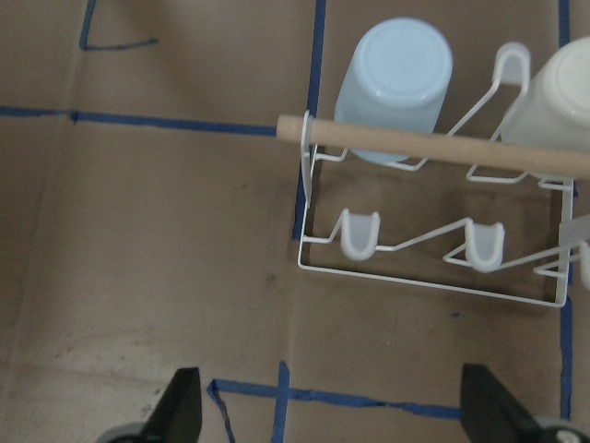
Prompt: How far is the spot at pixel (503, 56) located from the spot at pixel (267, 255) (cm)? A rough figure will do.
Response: 24

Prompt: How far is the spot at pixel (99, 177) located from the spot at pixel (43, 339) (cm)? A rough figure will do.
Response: 16

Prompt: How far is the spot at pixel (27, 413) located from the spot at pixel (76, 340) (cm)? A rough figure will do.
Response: 8

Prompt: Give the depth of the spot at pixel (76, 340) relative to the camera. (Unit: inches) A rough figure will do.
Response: 15

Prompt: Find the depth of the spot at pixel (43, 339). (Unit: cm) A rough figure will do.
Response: 39

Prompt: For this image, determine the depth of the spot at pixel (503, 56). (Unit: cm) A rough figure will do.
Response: 25

